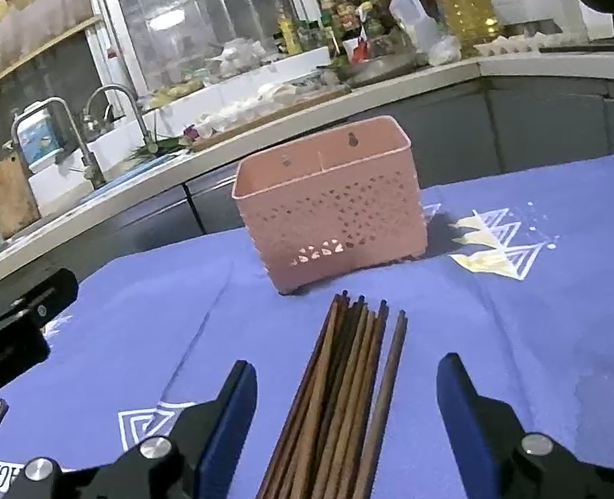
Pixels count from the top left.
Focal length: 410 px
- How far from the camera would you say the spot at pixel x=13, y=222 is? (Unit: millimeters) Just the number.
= 1220
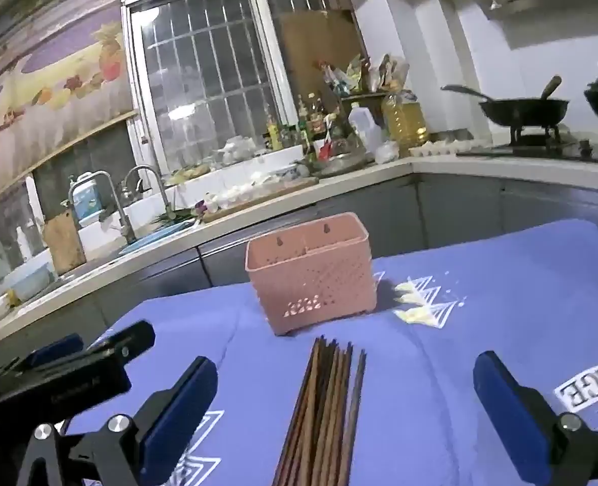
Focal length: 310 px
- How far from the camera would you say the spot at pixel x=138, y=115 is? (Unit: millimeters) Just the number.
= 1287
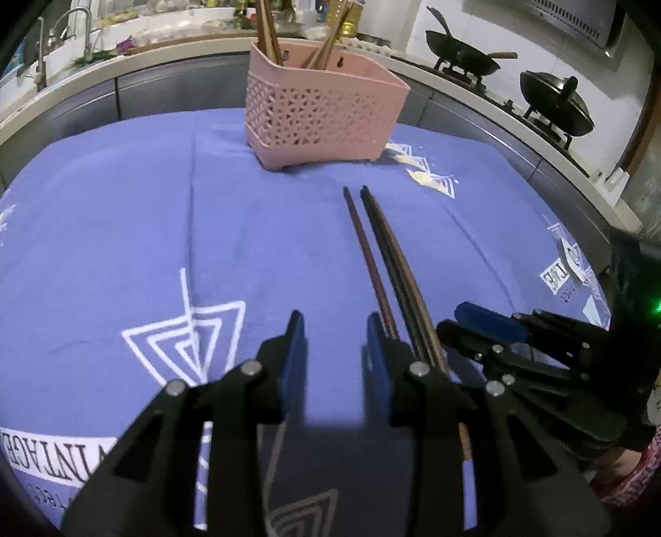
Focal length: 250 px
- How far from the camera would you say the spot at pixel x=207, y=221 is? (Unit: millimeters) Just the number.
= 177
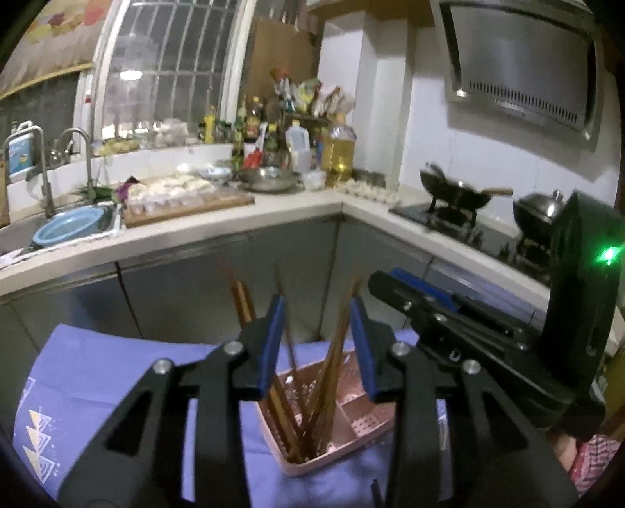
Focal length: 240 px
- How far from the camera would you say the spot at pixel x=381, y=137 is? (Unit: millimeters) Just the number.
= 1145
